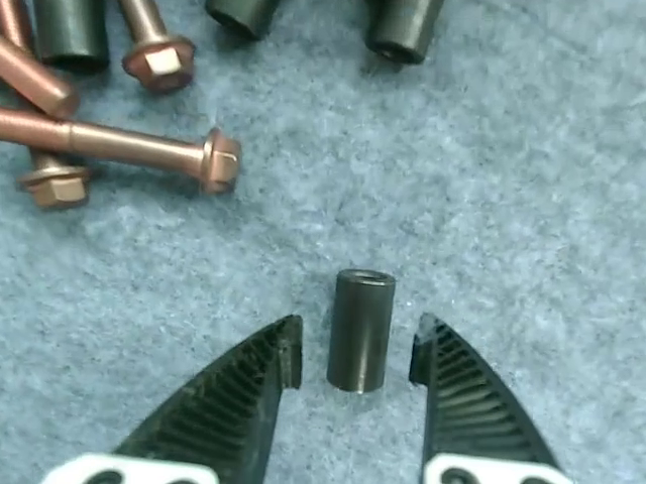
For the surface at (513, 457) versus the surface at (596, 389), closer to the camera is the surface at (513, 457).
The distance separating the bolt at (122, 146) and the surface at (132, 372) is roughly 7.5 centimetres.
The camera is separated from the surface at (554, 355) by 14.8 centimetres.
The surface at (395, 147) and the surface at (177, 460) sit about 10.3 centimetres from each other.
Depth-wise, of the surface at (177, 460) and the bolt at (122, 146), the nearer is the surface at (177, 460).
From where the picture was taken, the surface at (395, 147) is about 14.1 centimetres away.
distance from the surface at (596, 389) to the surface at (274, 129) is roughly 13.4 centimetres
